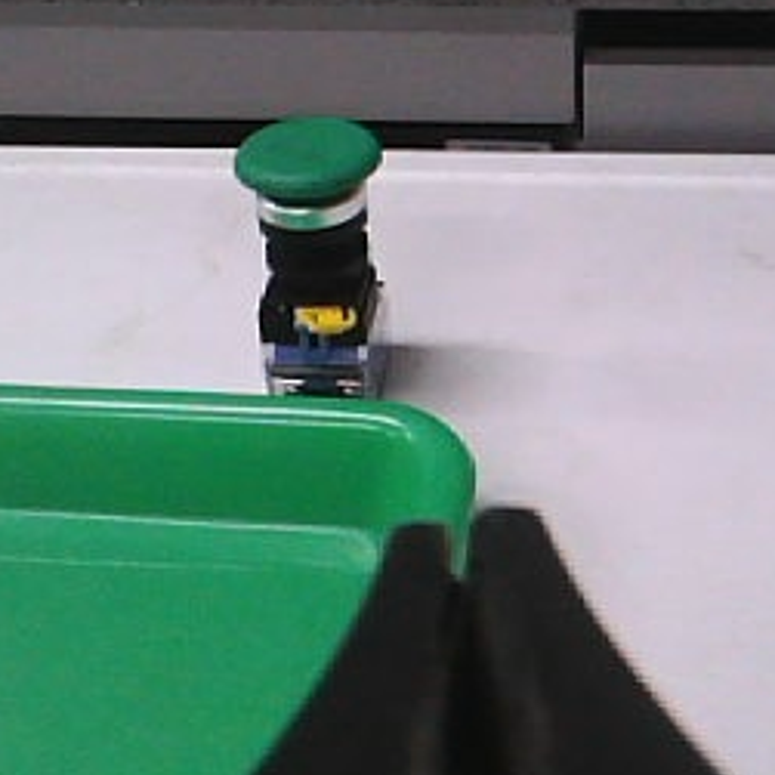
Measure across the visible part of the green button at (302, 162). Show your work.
Real size ≈ 3.7 cm
Opposite edges: (236, 162), (378, 162)
Size in pixels = 378 − 236 = 142 px
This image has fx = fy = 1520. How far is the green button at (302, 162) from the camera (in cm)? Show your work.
Depth = focal length × real size / size in pixels = 1520 × 3.7 / 142 = 39.6 cm
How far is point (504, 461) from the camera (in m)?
0.404
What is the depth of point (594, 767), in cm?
7.8
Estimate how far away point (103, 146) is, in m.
0.588
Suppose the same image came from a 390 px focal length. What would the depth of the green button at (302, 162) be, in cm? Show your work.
Depth = focal length × real size / size in pixels = 390 × 3.7 / 142 = 10.2 cm
